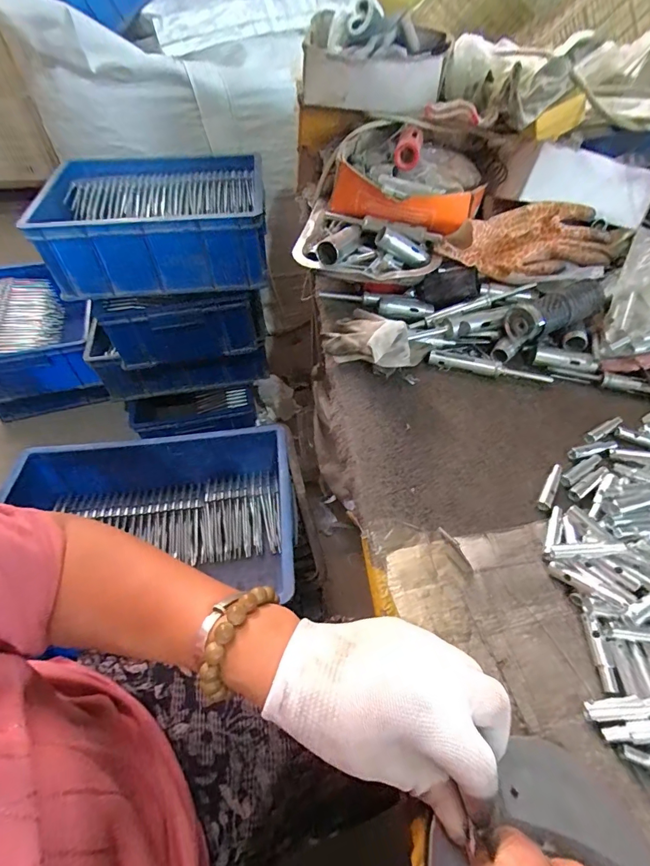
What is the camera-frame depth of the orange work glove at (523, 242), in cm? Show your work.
Edges: (435, 250), (593, 214)
Real size across the view ≈ 19.7 cm
Size in pixels = √((593 - 435)² + (250 - 214)²) = 162 px
Focal length ≈ 410 px
Depth = focal length × real size / size in pixels = 410 × 19.7 / 162 = 49.9 cm
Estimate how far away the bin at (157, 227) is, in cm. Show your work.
Edges: (18, 227), (265, 218)
Real size across the view ≈ 50.1 cm
Size in pixels = √((265 - 18)² + (227 - 218)²) = 247 px
Depth = focal length × real size / size in pixels = 410 × 50.1 / 247 = 83.2 cm
